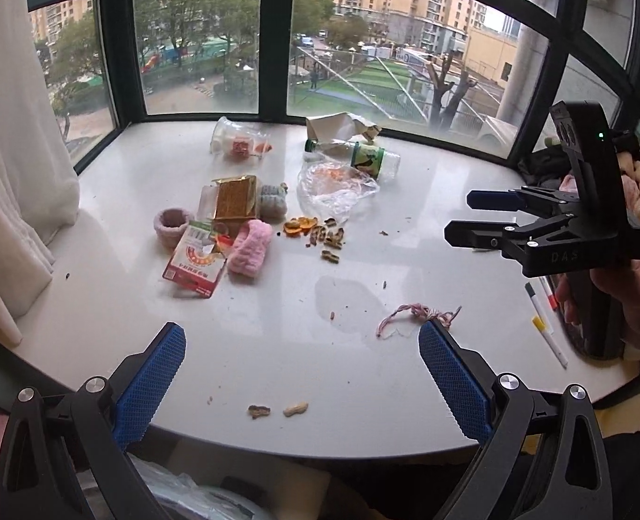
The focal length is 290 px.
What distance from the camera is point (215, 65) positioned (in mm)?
643

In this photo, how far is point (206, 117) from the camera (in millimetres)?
757

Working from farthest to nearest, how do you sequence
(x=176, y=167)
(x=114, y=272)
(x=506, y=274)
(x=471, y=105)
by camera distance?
1. (x=471, y=105)
2. (x=176, y=167)
3. (x=506, y=274)
4. (x=114, y=272)

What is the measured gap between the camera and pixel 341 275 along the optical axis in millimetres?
457

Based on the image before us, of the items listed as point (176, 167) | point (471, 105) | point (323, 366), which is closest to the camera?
point (323, 366)

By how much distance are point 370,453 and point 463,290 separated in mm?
315

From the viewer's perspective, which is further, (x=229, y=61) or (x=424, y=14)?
(x=229, y=61)

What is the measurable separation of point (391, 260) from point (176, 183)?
0.47 m

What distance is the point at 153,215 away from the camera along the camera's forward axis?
1.608 ft

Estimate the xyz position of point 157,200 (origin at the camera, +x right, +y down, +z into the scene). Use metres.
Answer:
(-0.337, -0.121, 0.519)

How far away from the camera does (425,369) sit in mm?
366

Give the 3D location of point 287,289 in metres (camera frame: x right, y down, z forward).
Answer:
(-0.049, 0.045, 0.427)

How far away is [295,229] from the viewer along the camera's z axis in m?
0.50

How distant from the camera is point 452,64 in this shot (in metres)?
0.61

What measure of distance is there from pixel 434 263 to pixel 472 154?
560mm

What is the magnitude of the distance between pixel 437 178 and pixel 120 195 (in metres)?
0.78

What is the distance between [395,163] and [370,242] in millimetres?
230

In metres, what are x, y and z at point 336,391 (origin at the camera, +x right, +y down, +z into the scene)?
(0.022, 0.167, 0.337)

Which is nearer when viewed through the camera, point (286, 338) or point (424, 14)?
point (286, 338)

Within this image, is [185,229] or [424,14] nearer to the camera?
[185,229]

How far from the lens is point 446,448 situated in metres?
0.29

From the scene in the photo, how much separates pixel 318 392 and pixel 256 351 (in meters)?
0.10

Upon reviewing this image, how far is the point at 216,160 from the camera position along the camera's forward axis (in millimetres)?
625
